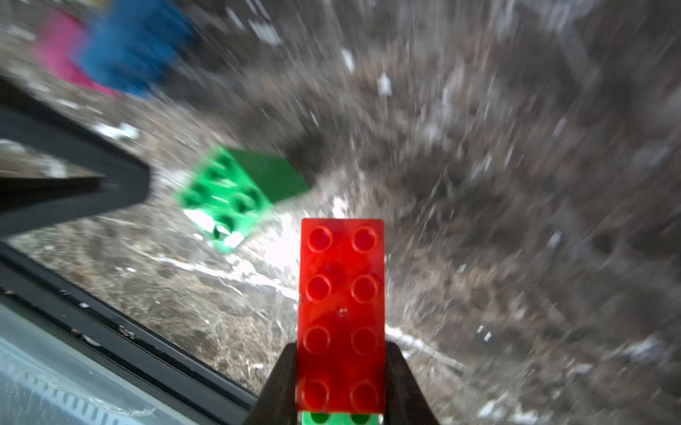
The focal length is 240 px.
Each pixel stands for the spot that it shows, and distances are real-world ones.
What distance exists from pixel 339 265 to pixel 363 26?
0.145 meters

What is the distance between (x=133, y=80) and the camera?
0.159 m

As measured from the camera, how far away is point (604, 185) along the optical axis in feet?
0.493

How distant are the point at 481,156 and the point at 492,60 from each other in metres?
0.053

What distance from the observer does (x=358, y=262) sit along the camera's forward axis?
0.272ft

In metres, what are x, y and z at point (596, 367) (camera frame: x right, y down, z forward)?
(0.187, 0.100, 0.172)

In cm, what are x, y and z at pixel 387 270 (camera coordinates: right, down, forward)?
(3.7, 3.6, 17.6)

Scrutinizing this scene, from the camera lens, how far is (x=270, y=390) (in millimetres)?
69

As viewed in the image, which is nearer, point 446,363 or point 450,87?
point 450,87

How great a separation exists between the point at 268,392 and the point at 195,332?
17.7cm

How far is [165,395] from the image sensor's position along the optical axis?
0.219 metres

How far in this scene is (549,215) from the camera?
0.516ft

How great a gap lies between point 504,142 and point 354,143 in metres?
0.096

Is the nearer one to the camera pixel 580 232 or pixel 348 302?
pixel 348 302

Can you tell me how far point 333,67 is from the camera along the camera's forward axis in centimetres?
15.6

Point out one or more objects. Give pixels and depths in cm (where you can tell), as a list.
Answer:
- long red brick [341, 316]: 8.1 cm
- green brick [339, 418]

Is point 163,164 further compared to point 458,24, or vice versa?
point 163,164

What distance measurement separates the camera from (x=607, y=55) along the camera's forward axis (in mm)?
138
